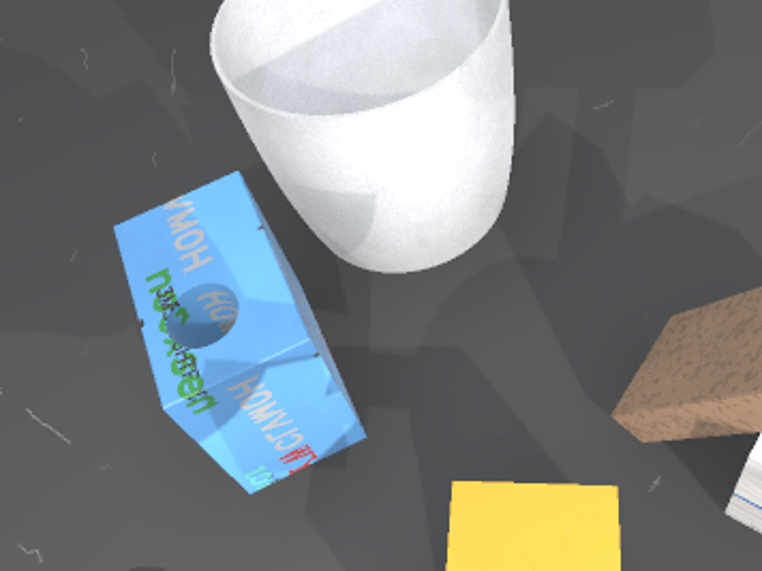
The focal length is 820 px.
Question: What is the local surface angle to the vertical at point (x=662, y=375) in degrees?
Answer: 33

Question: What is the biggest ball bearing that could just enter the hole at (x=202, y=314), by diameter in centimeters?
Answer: 2.1

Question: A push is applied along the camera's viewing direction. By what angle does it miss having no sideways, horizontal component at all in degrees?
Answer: 35

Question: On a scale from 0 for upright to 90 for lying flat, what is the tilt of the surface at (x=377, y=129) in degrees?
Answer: 0

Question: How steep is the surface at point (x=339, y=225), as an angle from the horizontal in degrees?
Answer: 84

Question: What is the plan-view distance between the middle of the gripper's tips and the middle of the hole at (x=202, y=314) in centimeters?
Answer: 10.9

